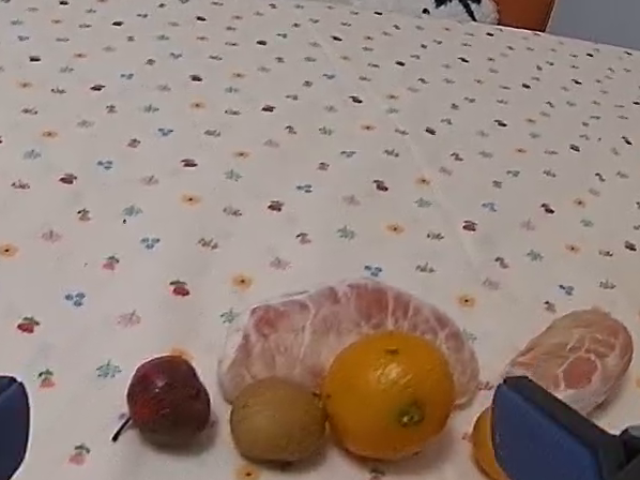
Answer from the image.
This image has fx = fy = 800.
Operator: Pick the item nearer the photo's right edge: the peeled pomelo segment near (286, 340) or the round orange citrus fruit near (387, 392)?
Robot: the round orange citrus fruit
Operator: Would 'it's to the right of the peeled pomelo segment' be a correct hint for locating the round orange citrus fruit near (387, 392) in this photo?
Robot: yes
